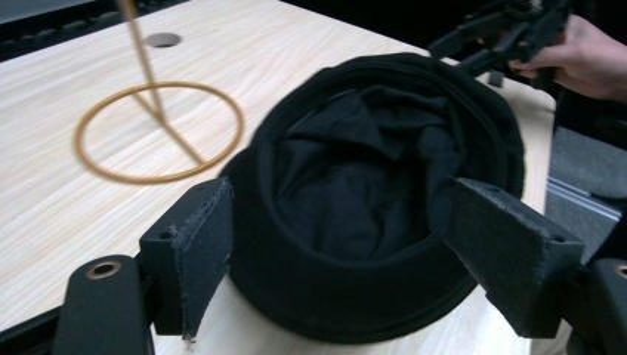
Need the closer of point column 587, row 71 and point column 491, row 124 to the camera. Point column 491, row 124.
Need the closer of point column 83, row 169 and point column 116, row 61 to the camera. Point column 83, row 169.
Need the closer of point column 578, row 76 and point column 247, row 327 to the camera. Point column 247, row 327.
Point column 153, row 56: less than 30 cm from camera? Nope.
